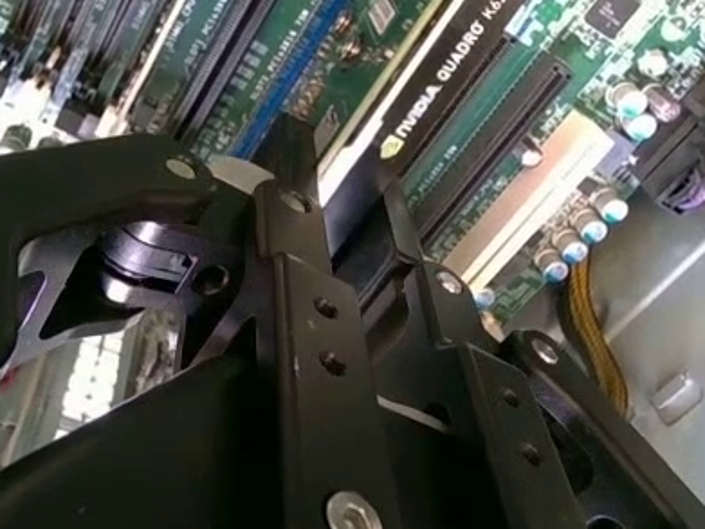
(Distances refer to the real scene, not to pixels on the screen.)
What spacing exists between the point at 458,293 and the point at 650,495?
4.4 cm

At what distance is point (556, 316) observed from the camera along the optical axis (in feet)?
0.804

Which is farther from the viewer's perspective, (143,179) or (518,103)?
(518,103)

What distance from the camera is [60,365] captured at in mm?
193

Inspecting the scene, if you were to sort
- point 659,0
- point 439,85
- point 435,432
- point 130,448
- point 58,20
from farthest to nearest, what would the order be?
1. point 659,0
2. point 58,20
3. point 439,85
4. point 435,432
5. point 130,448

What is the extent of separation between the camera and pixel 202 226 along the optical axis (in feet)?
0.355

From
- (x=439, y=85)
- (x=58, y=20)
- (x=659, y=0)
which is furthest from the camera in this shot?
(x=659, y=0)

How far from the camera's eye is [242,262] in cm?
11.1

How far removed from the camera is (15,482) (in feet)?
0.198

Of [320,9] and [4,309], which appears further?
[320,9]

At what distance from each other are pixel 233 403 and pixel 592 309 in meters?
0.179

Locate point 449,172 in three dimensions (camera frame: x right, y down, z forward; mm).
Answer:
(29, -28, 217)

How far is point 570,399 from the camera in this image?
0.371 ft

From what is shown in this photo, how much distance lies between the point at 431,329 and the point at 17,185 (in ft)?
0.210

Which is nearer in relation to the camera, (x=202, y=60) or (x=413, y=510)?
(x=413, y=510)

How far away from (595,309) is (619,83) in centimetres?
7.3

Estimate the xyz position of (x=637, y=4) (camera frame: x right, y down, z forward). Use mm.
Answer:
(77, -71, 194)

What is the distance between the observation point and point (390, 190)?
151 millimetres

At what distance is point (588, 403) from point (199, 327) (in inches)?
2.44

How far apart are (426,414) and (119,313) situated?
0.160 ft

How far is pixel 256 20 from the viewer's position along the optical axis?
0.589 feet

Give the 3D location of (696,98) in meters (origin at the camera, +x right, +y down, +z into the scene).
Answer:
(0.099, -0.048, 0.210)

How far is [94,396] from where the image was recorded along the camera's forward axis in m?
0.193
